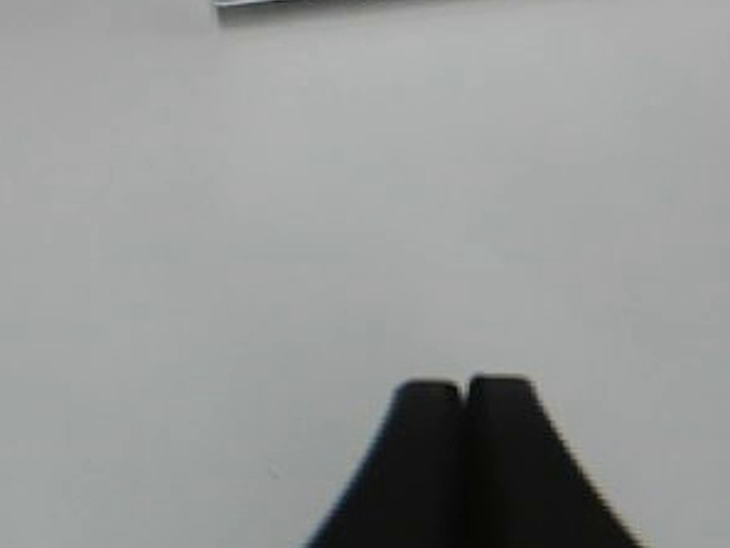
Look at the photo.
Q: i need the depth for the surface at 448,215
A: Roughly 46.3 cm.
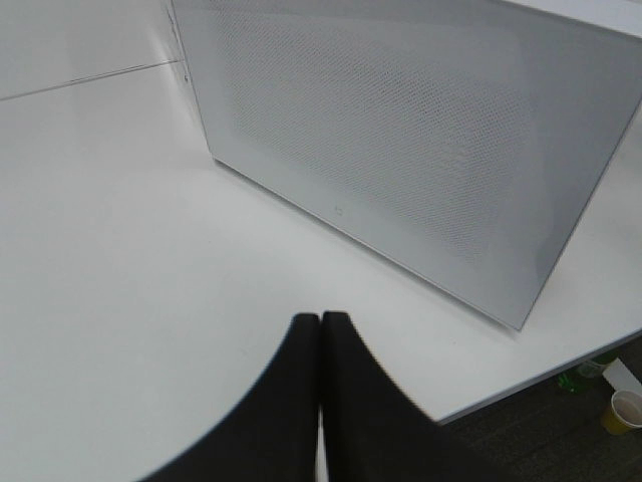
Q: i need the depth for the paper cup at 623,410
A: Roughly 109.7 cm.
